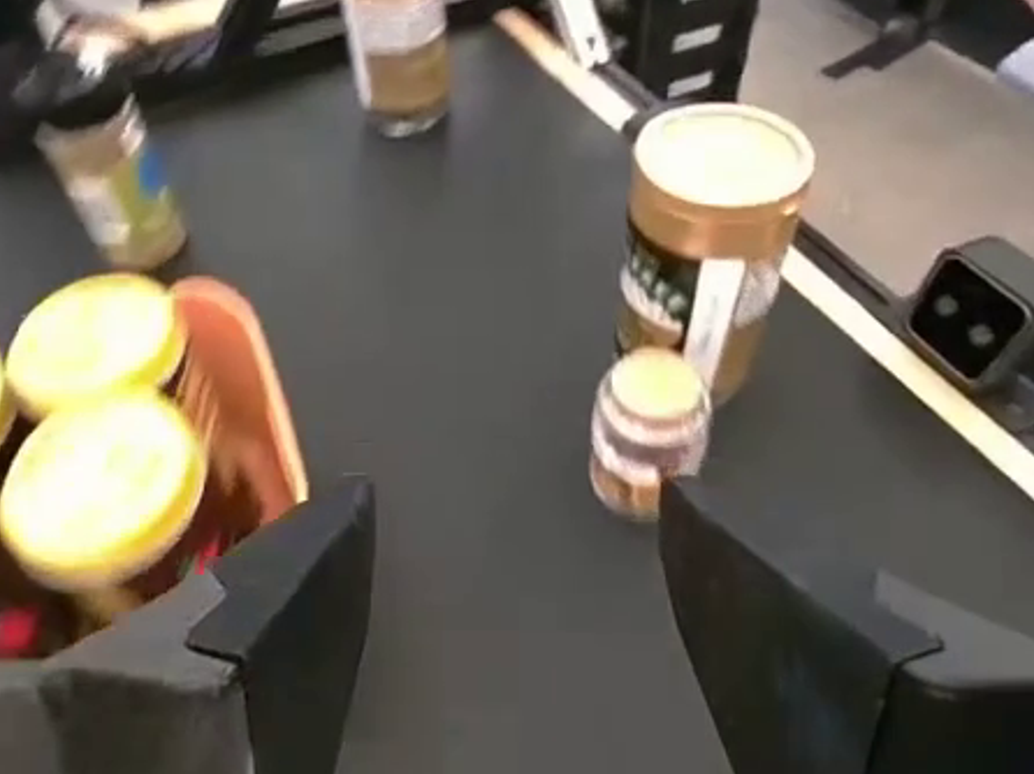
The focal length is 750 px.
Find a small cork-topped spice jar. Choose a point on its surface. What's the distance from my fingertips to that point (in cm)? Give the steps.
Where the fingertips would meet: at (521, 519), depth ≈ 11.0 cm
Small cork-topped spice jar: at (103, 492), depth ≈ 18.5 cm
Forward = object depth − fingertip depth = 18.5 − 11.0 = 7.5 cm
Right of the fingertips ≈ -9.6 cm
Down from the fingertips ≈ 0.7 cm
Straight-line distance = √(forward² + right² + down²) = √(7.5² + (-9.6)² + 0.7²) = 12.2 cm
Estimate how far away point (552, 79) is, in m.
0.507
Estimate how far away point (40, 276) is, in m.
0.419
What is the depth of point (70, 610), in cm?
21.4
